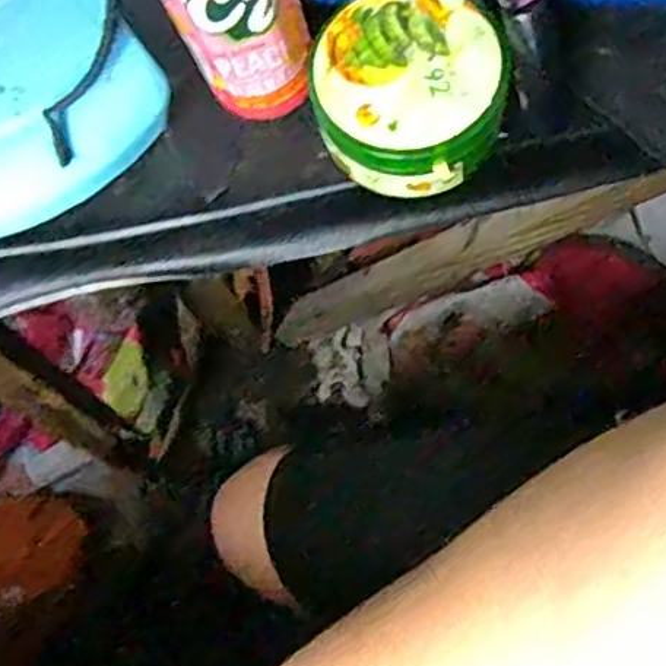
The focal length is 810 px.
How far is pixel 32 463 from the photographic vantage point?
1.000 m

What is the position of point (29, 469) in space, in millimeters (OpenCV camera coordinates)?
(-351, 159, 998)

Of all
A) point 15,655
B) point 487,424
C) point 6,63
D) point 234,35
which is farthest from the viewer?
point 487,424

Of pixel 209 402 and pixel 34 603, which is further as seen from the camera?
pixel 209 402

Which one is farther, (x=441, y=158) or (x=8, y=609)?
(x=8, y=609)

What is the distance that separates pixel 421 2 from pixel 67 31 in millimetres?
185

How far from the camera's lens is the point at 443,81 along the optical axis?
39.5cm

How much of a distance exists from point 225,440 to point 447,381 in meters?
0.305

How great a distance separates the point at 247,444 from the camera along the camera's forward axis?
1.104 m

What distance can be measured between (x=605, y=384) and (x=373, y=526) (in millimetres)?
364

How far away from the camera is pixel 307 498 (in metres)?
1.116

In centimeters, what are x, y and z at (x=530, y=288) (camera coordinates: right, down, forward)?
(24.4, -5.5, 97.3)

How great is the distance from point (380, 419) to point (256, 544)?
51.5 cm

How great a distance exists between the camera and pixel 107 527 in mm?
1034

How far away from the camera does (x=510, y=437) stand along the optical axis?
1.061m

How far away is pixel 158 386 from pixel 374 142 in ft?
2.365

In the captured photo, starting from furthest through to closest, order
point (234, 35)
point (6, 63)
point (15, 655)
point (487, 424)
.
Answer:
point (487, 424) → point (15, 655) → point (6, 63) → point (234, 35)

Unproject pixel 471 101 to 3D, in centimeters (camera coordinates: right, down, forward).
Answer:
(6.9, -11.5, 39.2)

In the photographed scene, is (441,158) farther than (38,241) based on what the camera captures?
No

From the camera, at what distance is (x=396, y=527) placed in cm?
110.3

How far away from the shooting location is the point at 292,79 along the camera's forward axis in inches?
17.41

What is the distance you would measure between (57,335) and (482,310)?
1.641 feet

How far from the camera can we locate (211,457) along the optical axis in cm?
110.2
